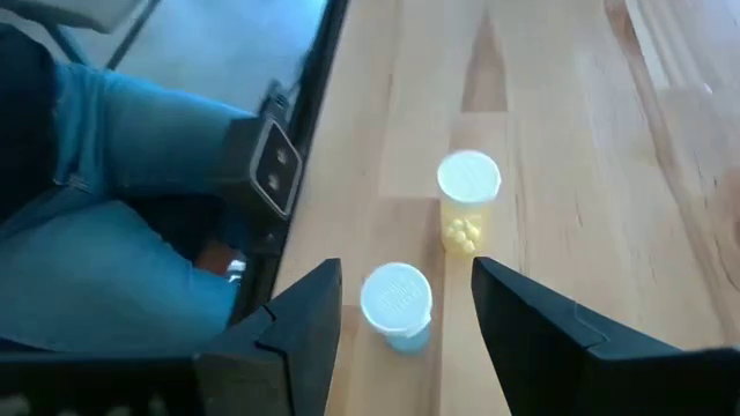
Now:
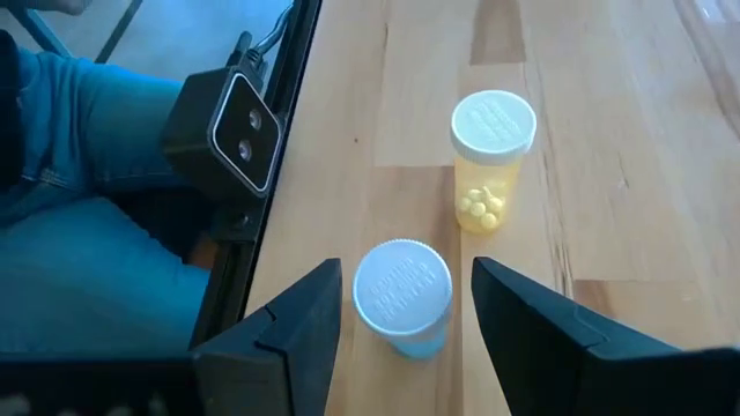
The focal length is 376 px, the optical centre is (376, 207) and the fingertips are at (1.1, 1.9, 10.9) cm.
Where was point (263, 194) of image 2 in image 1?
[286, 217]
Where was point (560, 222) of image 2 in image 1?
[525, 250]
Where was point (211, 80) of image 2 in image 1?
[250, 125]
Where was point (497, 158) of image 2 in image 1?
[471, 203]
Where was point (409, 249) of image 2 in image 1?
[403, 270]
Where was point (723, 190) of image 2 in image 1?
[653, 230]
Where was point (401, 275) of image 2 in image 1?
[396, 289]
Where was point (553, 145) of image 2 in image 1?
[524, 184]
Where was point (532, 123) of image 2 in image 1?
[497, 179]
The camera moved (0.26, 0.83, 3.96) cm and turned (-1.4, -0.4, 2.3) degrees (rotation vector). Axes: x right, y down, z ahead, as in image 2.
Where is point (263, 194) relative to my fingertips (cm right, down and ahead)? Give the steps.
Same point in image 1: (286, 217)
Lens distortion: small
Corrected for the turn = (286, 217) rotated by (1.4, 0.4, -2.3) degrees = (289, 211)
Shift in x = 289 - 263 = 26 px
Pixels from centre = 289 - 376 = -87 px
Depth = (focal length * move right - pixels from centre * move ahead) / shift = (376 * 0.26 - (-87) * 3.96) / 26 = (97.76 - (-344.52)) / 26 = 442.28 / 26 = 17.0 cm
Right of the camera = (x - centre x) * depth / focal length = (263 - 376) * 17.0 / 376 = -5.1 cm
Down from the camera = (y - centre y) * depth / focal length = (194 - 207) * 17.0 / 376 = -0.6 cm
Offset = (right, down, depth) - fingertips = (-5.1, -0.6, 17.0) - (1.1, 1.9, 10.9) = (-6.2, -2.5, 6.1) cm
If I closed now, would that point be between the fingertips? no
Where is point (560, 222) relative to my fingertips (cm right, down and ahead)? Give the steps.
Same point in image 1: (525, 250)
Lens distortion: small
Corrected for the turn = (525, 250) rotated by (1.4, 0.4, -2.3) degrees = (529, 235)
Shift in x = 529 - 560 = -31 px
Pixels from centre = 529 - 376 = 153 px
Depth = (focal length * move right - pixels from centre * move ahead) / shift = (376 * 0.26 - 153 * 3.96) / (-31) = (97.76 - 605.88) / (-31) = -508.12 / (-31) = 16.4 cm
Right of the camera = (x - centre x) * depth / focal length = (560 - 376) * 16.4 / 376 = 8.0 cm
Down from the camera = (y - centre y) * depth / focal length = (222 - 207) * 16.4 / 376 = 0.7 cm
Offset = (right, down, depth) - fingertips = (8.0, 0.7, 16.4) - (1.1, 1.9, 10.9) = (6.9, -1.2, 5.5) cm
If I closed now, would that point be between the fingertips? no
